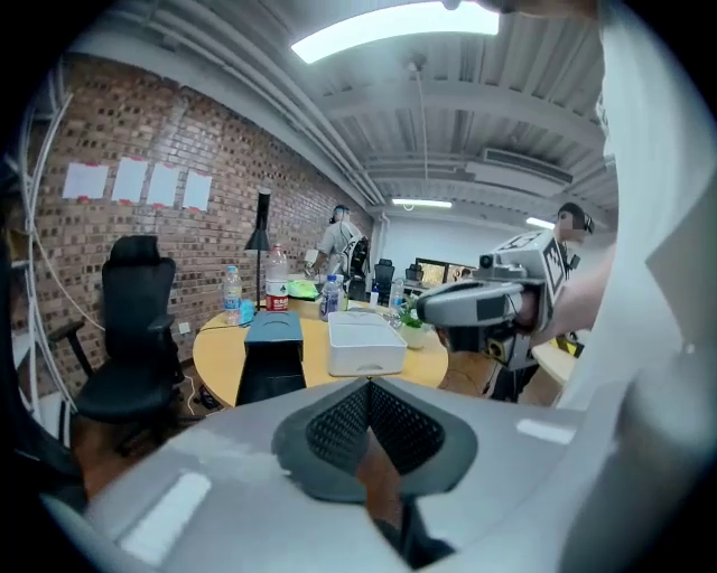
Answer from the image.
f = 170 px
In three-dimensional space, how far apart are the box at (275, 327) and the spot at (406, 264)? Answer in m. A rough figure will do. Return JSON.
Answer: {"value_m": 4.0}
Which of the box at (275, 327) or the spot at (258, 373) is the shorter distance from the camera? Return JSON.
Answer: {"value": "spot at (258, 373)"}
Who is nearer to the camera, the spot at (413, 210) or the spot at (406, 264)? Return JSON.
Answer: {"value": "spot at (413, 210)"}
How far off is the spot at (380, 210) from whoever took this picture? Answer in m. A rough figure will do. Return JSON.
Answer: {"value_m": 3.8}
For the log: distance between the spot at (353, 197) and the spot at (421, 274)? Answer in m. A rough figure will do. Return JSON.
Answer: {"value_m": 2.3}
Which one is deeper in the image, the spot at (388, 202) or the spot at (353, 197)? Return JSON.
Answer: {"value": "spot at (388, 202)"}
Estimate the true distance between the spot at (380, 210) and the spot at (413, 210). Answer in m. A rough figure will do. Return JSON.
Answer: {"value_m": 0.8}
